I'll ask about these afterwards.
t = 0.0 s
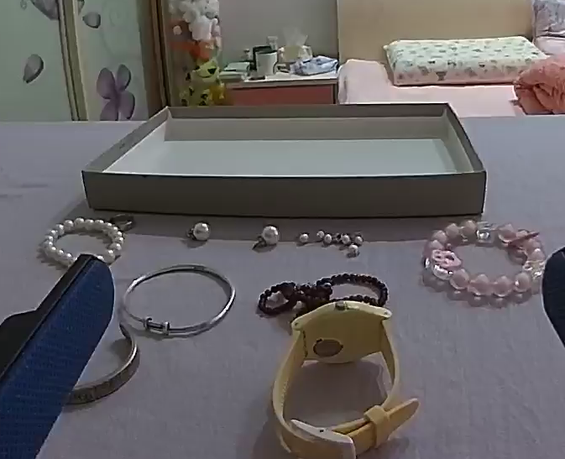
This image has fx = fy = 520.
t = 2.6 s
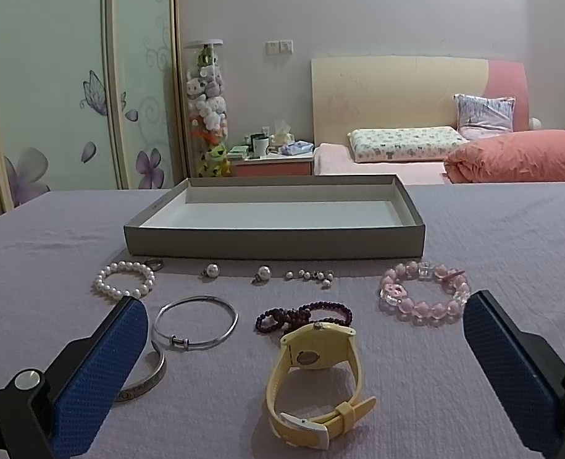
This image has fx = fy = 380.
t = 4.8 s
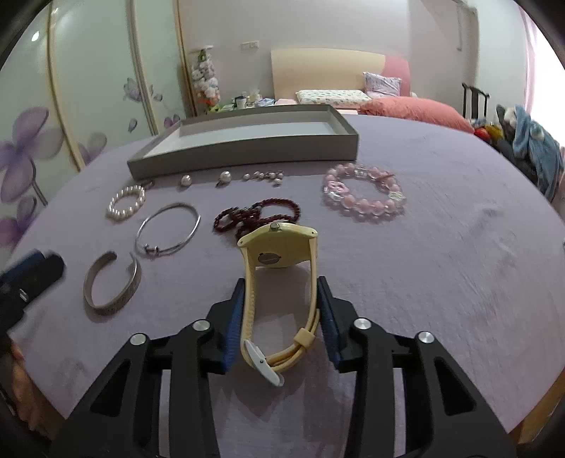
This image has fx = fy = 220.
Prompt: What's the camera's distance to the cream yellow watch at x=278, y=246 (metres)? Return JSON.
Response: {"answer_m": 0.128}

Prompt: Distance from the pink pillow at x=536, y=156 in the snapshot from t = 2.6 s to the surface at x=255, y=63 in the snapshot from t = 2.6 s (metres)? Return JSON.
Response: {"answer_m": 1.788}

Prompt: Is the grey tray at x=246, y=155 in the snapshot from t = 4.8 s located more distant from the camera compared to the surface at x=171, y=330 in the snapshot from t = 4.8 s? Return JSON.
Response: {"answer": true}

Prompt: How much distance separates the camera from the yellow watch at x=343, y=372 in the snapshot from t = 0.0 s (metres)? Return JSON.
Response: {"answer_m": 0.250}

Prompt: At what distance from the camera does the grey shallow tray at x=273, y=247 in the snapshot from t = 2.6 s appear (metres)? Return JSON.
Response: {"answer_m": 0.386}

